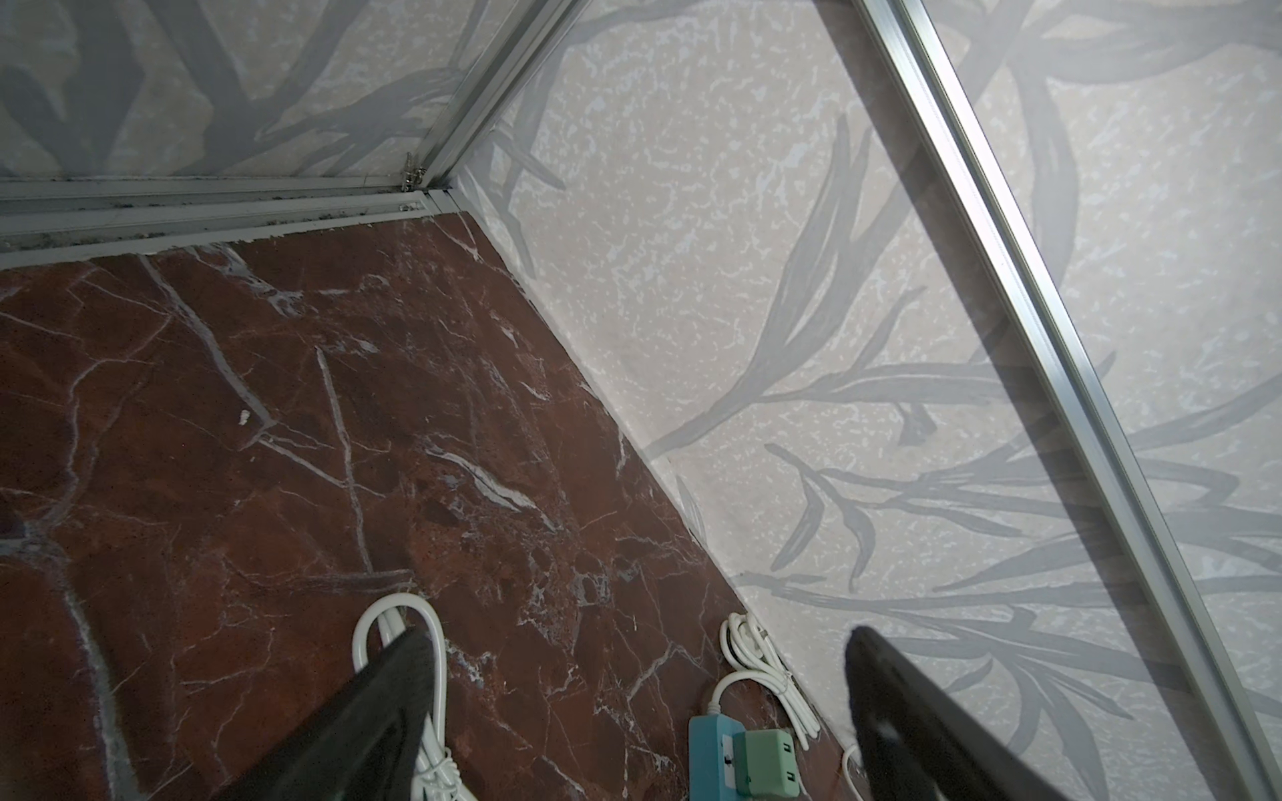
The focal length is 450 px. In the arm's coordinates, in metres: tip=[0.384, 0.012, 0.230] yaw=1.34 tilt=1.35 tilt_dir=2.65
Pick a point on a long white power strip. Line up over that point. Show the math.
Long white power strip: pixel (434, 774)
Going straight down, the gripper lands at: (248, 767)
Error right in the image ≈ 0.080 m
Error up in the image ≈ 0.002 m
Image right, in the arm's axes = (cos(yaw), sin(yaw)) = (cos(1.34), sin(1.34)) = (0.229, 0.973)
Image up, in the arm's axes = (-sin(yaw), cos(yaw)) = (-0.973, 0.229)
Move = error right × image right + error up × image up = 0.080 × (0.229, 0.973) + 0.002 × (-0.973, 0.229) = (0.016, 0.078) m
Target = tip + move = (0.384, 0.012) + (0.016, 0.078) = (0.400, 0.090) m
Distance to move = √(0.016² + 0.078²) = 0.080 m
Already lined up (within 0.02 m)? 0.080 ≥ 0.02, so no
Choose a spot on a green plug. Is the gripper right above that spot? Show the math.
Green plug: pixel (763, 749)
Going straight down, the gripper lands at: (248, 767)
Error right in the image ≈ 0.346 m
Error up in the image ≈ 0.033 m
Image right, in the arm's axes = (cos(yaw), sin(yaw)) = (cos(1.34), sin(1.34)) = (0.229, 0.973)
Image up, in the arm's axes = (-sin(yaw), cos(yaw)) = (-0.973, 0.229)
Move = error right × image right + error up × image up = 0.346 × (0.229, 0.973) + 0.033 × (-0.973, 0.229) = (0.047, 0.344) m
Target = tip + move = (0.384, 0.012) + (0.047, 0.344) = (0.431, 0.356) m
Distance to move = √(0.047² + 0.344²) = 0.347 m
Lined up (within 0.02 m)? 0.347 ≥ 0.02, so no
